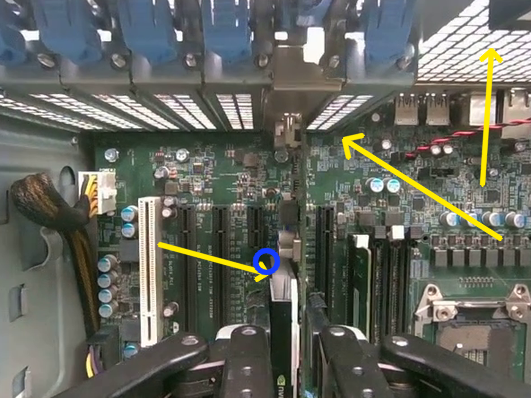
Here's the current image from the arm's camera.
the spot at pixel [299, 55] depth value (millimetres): 99
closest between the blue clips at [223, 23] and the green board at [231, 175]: blue clips
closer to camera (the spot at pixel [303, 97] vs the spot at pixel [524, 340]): spot at pixel [303, 97]
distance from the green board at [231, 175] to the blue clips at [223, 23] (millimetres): 128
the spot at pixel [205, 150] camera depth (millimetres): 209
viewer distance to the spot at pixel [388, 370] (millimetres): 95
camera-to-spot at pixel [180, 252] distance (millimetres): 209
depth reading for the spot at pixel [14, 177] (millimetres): 150
